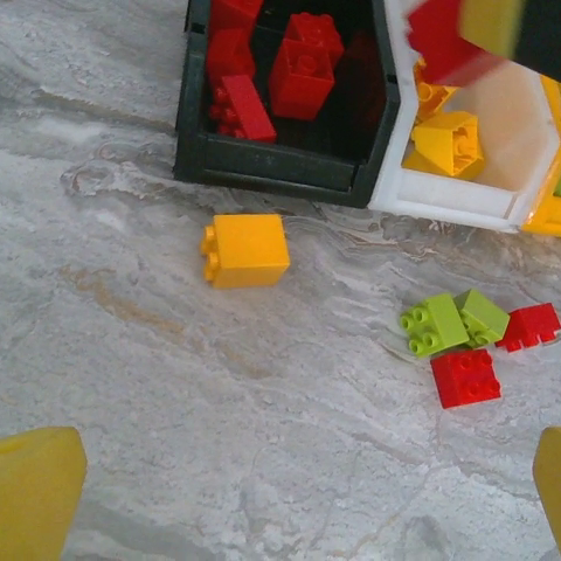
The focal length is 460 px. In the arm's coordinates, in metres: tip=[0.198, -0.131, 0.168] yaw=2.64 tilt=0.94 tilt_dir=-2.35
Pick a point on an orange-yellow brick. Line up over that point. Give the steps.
Orange-yellow brick: at (243, 246)
Where the gripper would land: (198, 478)
Offset right in the image: about 0.008 m
Offset up in the image: about 0.115 m
Image right, in the arm's axes = (cos(yaw), sin(yaw)) = (cos(2.64), sin(2.64)) = (-0.877, 0.481)
Image up, in the arm's axes = (-sin(yaw), cos(yaw)) = (-0.481, -0.877)
Move = offset right * image right + offset up * image up = 0.008 * (-0.877, 0.481) + 0.115 * (-0.481, -0.877) = (-0.062, -0.097) m
Goal = tip + move = (0.198, -0.131) + (-0.062, -0.097) = (0.136, -0.228) m
Length of the move = sqrt((-0.062)^2 + (-0.097)^2) = 0.115 m
Already lined up (within 0.02 m)? 0.115 >= 0.02, so no
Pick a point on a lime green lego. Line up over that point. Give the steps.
Lime green lego: at (433, 324)
Where the gripper would land: (198, 478)
Offset right in the image: about 0.125 m
Offset up in the image: about 0.087 m
Image right, in the arm's axes = (cos(yaw), sin(yaw)) = (cos(2.64), sin(2.64)) = (-0.877, 0.481)
Image up, in the arm's axes = (-sin(yaw), cos(yaw)) = (-0.481, -0.877)
Move = offset right * image right + offset up * image up = 0.125 * (-0.877, 0.481) + 0.087 * (-0.481, -0.877) = (-0.151, -0.016) m
Goal = tip + move = (0.198, -0.131) + (-0.151, -0.016) = (0.047, -0.147) m
Length of the move = sqrt((-0.151)^2 + (-0.016)^2) = 0.152 m
Already lined up (within 0.02 m)? 0.152 >= 0.02, so no
